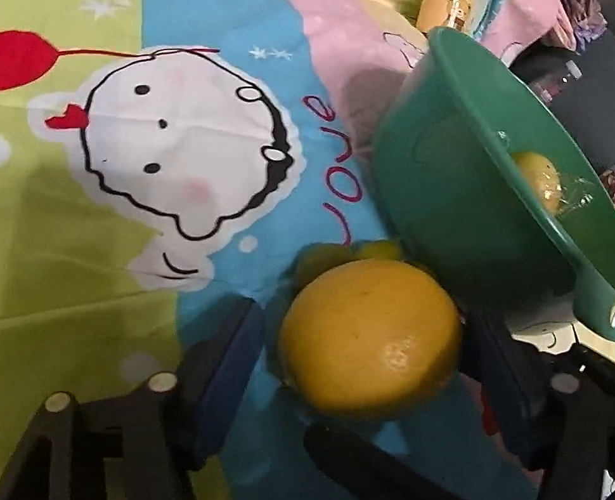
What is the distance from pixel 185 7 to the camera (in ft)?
0.635

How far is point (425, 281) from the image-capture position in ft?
0.379

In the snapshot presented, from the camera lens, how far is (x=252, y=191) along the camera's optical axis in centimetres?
15.7

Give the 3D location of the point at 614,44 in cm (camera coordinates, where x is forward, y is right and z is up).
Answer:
(63.3, 74.3, 49.8)

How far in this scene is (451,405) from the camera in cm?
15.4

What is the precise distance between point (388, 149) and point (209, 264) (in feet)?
0.351

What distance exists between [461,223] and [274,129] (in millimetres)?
98

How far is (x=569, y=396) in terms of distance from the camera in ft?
0.212

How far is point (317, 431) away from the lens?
0.305 ft

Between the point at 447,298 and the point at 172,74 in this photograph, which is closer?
the point at 447,298

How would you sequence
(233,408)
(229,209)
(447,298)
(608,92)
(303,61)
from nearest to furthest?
(233,408) < (447,298) < (229,209) < (303,61) < (608,92)

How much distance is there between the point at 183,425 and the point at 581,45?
929mm

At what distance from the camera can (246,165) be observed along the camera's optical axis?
0.534 feet

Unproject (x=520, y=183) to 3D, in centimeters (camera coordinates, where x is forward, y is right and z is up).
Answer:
(12.2, 7.6, 2.3)

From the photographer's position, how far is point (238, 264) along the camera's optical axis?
0.448 feet

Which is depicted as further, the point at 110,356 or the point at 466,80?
the point at 466,80

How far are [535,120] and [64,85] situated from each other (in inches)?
12.65

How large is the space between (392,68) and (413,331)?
0.262m

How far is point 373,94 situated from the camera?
258mm

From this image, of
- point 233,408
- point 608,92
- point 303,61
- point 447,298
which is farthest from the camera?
point 608,92

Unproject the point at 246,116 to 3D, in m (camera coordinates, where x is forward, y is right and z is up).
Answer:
(0.177, -0.030, 0.063)

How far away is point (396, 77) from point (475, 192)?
190 millimetres

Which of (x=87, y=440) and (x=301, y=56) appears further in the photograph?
(x=301, y=56)
